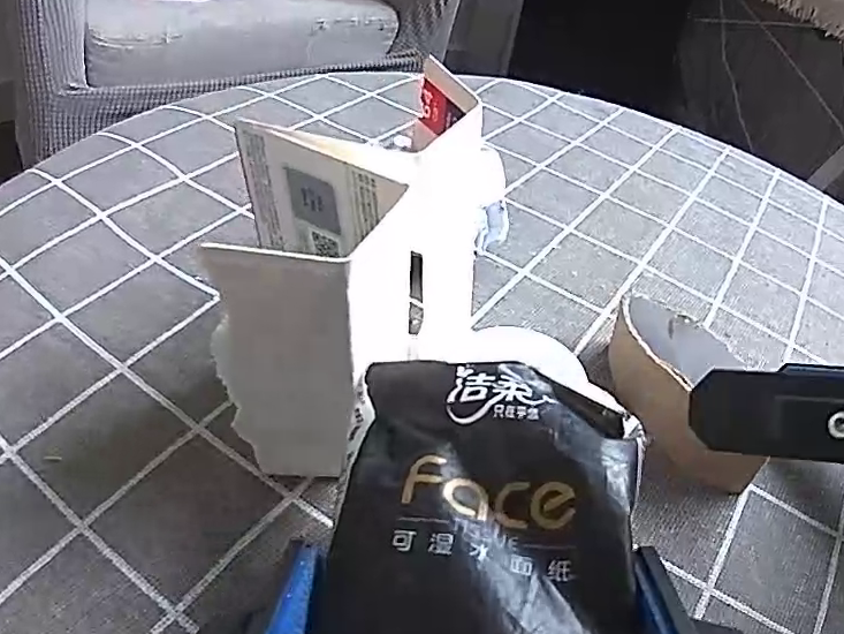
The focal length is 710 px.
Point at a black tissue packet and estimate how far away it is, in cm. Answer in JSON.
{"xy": [472, 617], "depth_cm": 10.4}
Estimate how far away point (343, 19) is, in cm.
94.1
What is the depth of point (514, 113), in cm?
35.2
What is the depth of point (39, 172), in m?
0.23
